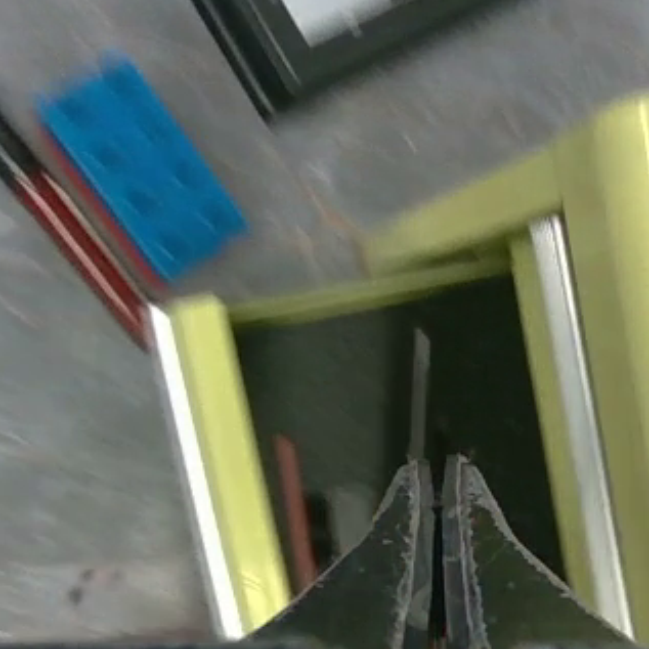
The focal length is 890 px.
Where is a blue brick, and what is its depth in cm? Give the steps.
Position in the image: (119, 136)
Edge pixels: (78, 80), (207, 257)
Apparent span = sqrt((207 - 78)^2 + (257 - 80)^2) = 219 px
Real span: about 6.3 cm
Depth = focal length * real span / apparent span = 890 * 6.3 / 219 = 25.6 cm
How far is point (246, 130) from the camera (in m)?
0.322
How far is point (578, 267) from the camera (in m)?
0.204
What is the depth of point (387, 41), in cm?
30.7
